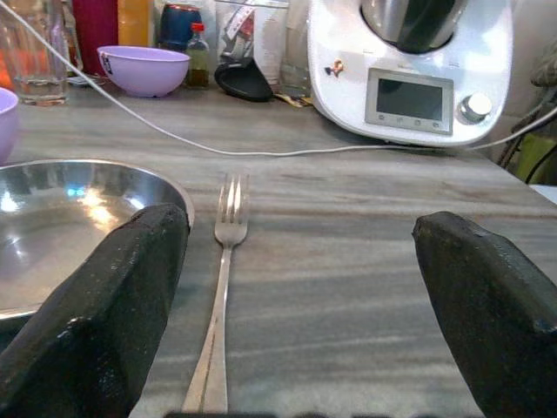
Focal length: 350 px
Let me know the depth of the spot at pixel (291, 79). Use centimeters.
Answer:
Approx. 68.6 centimetres
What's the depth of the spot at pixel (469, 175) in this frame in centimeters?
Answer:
Approx. 43.8 centimetres
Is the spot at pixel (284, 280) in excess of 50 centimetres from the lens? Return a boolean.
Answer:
False
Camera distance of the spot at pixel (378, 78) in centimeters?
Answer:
Approx. 48.7 centimetres
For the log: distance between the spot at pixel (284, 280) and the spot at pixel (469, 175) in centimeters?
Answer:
Approx. 33.1 centimetres
